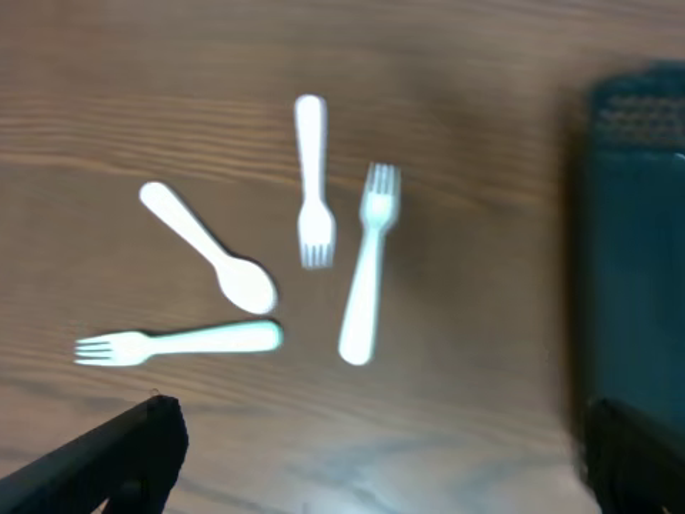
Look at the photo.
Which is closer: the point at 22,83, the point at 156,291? the point at 156,291
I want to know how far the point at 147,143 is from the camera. 435 millimetres
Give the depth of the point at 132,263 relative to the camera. 408 millimetres
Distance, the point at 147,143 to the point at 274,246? 159 millimetres
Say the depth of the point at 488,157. 383 millimetres
